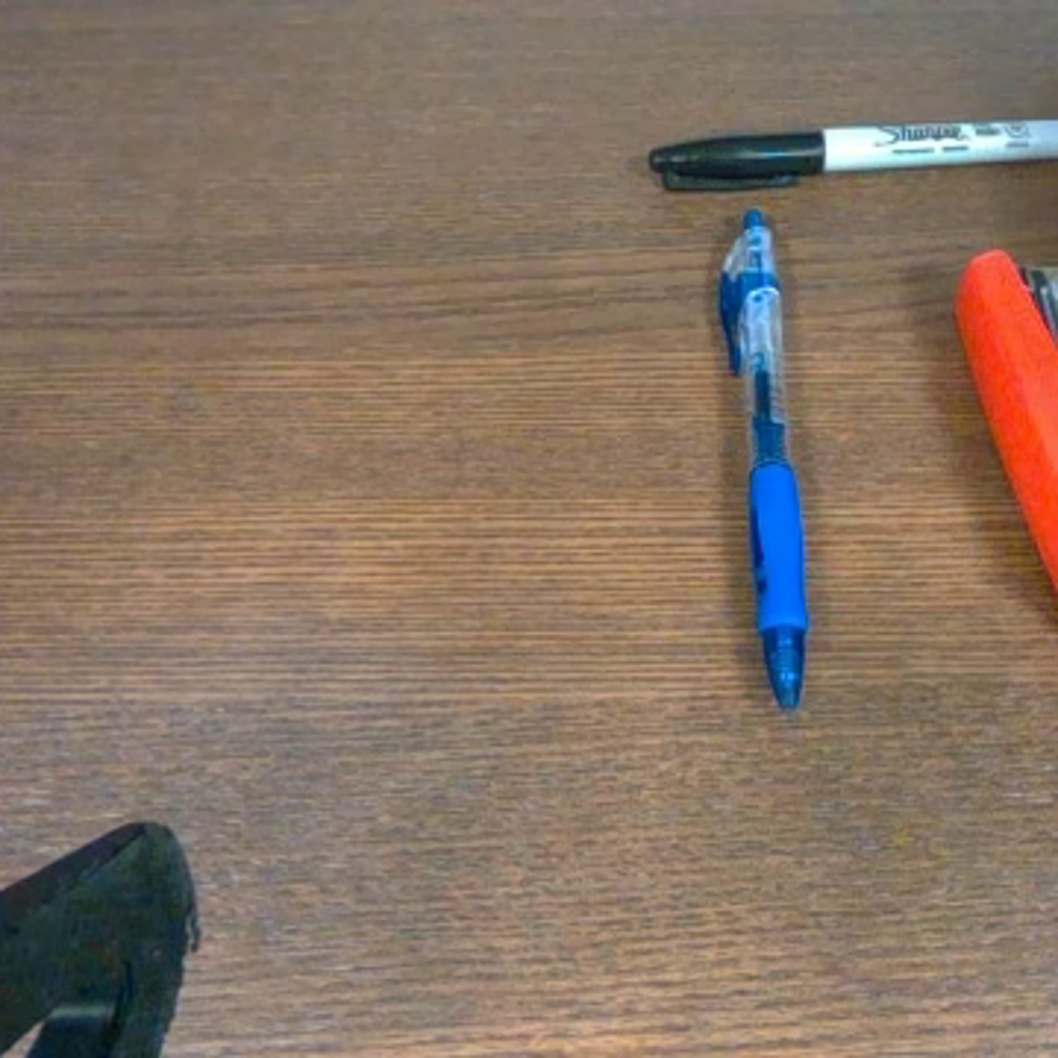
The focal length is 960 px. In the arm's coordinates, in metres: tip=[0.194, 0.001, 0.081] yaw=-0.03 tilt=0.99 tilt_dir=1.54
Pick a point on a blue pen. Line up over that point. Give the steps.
Blue pen: pixel (745, 292)
Spot straight below the gripper: (662, 973)
Offset right in the picture ≈ 0.021 m
Offset up in the picture ≈ 0.164 m
Picture right, in the arm's axes = (cos(yaw), sin(yaw)) = (cos(-0.03), sin(-0.03)) = (1.000, -0.030)
Picture up, in the arm's axes = (-sin(yaw), cos(yaw)) = (0.030, 1.000)
Move = offset right × picture right + offset up × picture up = 0.021 × (1.000, -0.030) + 0.164 × (0.030, 1.000) = (0.026, 0.163) m
Target = tip + move = (0.194, 0.001) + (0.026, 0.163) = (0.220, 0.164) m
Length of the move = √(0.026² + 0.163²) = 0.165 m
Lined up before moving (within 0.02 m)? 0.165 ≥ 0.02, so no
